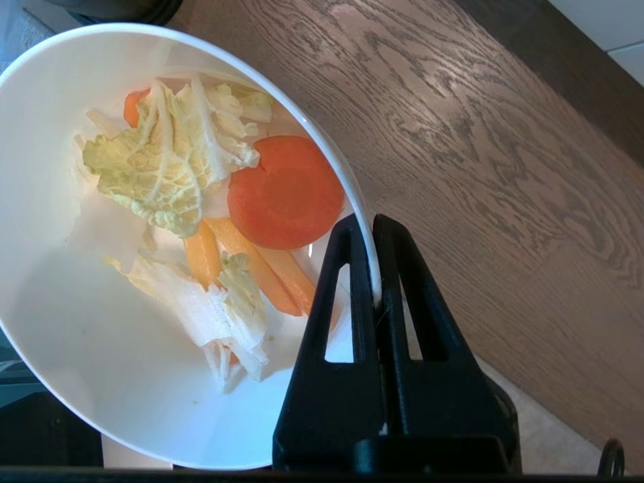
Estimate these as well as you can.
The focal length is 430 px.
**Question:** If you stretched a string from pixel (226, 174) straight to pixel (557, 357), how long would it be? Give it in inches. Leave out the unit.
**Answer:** 34.4

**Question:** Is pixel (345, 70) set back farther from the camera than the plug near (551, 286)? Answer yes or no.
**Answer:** can't see any plug

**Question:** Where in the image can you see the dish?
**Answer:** (31, 267)

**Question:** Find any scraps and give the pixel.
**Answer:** (206, 202)

